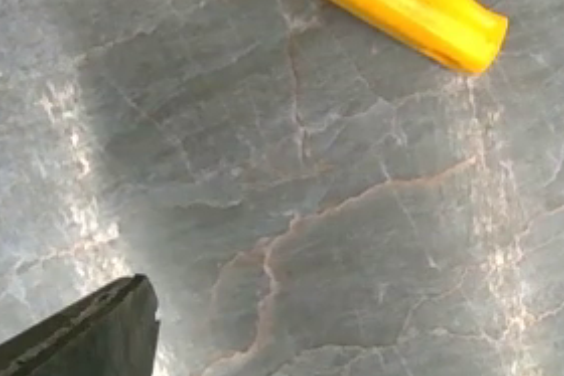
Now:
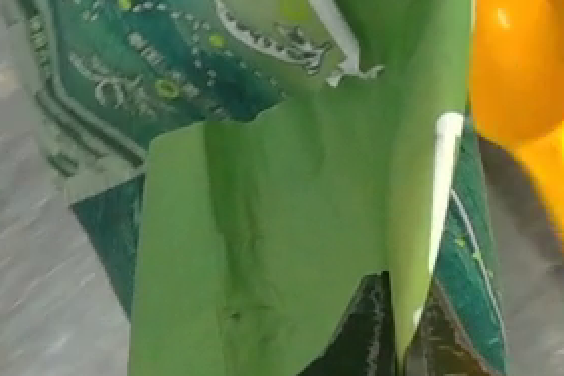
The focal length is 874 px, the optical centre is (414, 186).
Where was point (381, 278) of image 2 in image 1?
moved
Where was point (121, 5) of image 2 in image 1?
out of view
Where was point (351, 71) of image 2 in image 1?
out of view
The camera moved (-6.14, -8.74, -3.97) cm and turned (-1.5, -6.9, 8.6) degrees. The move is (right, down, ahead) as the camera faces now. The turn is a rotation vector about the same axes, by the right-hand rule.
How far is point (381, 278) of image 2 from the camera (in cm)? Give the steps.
Match in image 1: it moved, so can't triangulate
Estimated depth ~ 14.1 cm
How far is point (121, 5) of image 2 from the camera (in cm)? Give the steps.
Match in image 1: out of view, so can't triangulate
Estimated depth ~ 19.4 cm
